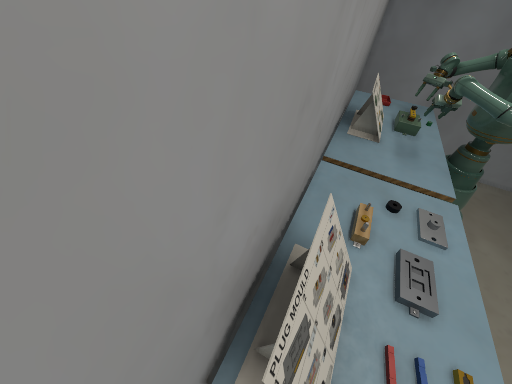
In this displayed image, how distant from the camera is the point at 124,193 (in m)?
0.112

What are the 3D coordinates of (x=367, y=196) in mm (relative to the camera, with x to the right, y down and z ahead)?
(487, 20, 987)

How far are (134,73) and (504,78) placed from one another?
6.182ft

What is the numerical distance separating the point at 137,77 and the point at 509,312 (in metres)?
2.365

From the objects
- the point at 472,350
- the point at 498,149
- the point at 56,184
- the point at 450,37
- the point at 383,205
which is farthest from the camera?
the point at 498,149

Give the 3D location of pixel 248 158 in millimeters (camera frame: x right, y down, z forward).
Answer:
(-8, -37, 251)

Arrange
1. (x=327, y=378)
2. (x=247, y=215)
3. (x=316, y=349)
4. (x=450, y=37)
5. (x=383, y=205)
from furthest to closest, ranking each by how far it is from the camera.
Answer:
1. (x=450, y=37)
2. (x=383, y=205)
3. (x=327, y=378)
4. (x=316, y=349)
5. (x=247, y=215)

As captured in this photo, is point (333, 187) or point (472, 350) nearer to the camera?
point (472, 350)

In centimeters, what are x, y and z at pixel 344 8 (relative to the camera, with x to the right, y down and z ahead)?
(16.4, -34.1, 42.0)

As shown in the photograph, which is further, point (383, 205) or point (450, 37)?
point (450, 37)

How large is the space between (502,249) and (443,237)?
1721 millimetres

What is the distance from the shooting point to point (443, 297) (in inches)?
26.89

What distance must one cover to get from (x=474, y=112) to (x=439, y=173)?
1.837 feet

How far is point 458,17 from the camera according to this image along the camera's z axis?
188.5cm

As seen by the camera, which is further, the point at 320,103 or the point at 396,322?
the point at 396,322

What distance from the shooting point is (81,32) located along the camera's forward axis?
0.238 feet

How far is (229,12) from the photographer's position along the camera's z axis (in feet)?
0.438

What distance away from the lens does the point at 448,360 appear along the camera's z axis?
1.854 feet

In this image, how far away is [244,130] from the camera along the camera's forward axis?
214 mm

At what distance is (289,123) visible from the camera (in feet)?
1.184

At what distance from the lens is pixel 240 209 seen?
0.960ft

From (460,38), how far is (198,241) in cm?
286.5

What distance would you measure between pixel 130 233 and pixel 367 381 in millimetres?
659
